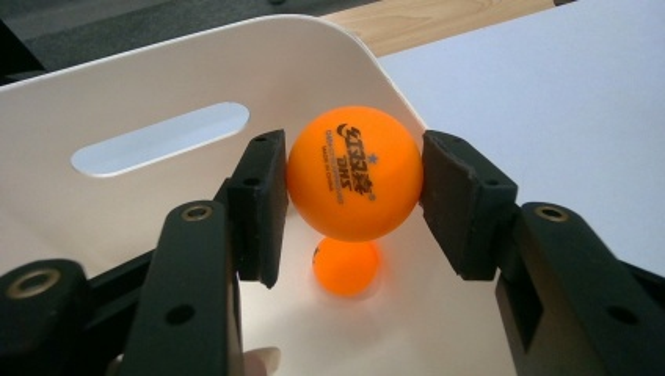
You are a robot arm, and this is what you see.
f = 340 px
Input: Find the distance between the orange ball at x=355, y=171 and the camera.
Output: 9.8 cm
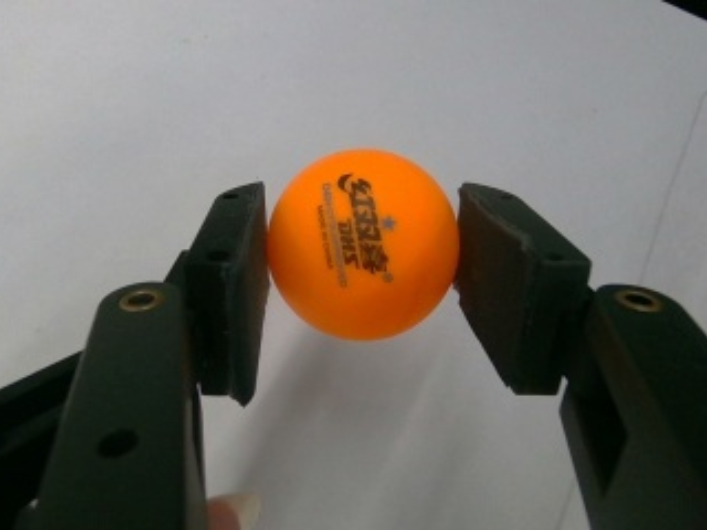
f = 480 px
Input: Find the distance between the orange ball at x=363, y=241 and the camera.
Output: 8.6 cm
